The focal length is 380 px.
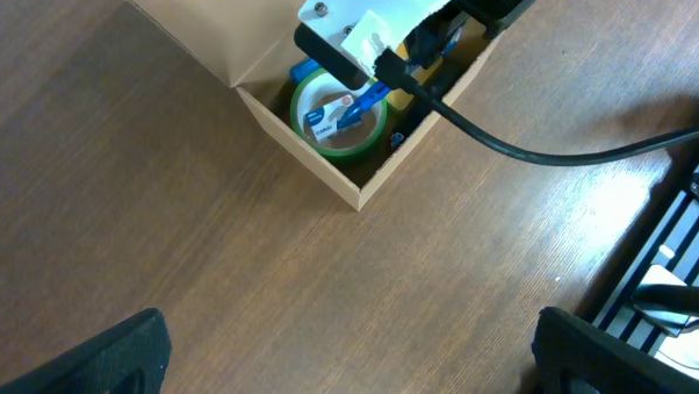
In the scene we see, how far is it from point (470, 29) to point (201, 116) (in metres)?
0.286

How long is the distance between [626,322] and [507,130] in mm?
213

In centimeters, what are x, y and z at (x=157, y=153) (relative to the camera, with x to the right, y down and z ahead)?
(-20.3, -4.5, 39.9)

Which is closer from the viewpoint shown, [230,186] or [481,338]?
[481,338]

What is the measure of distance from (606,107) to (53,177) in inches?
23.31

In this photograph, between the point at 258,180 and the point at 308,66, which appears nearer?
the point at 308,66

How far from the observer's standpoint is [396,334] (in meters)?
0.364

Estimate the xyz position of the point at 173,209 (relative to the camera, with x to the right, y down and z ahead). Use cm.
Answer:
(-18.1, 1.3, 38.9)

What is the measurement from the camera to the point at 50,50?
1.385ft

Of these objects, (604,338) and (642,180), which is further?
(642,180)

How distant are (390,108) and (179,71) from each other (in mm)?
235

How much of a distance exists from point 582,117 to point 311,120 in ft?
0.940

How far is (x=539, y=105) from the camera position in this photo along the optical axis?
397mm

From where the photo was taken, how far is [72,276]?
381mm

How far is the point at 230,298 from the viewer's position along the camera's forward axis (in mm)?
374

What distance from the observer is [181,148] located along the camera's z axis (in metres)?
0.400

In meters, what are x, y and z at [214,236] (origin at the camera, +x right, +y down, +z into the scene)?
(-0.137, 0.040, 0.384)

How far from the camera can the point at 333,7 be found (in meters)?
0.184

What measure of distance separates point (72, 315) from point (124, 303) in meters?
0.053

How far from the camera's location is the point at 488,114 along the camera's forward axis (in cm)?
39.7

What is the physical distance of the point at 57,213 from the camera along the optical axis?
1.286ft
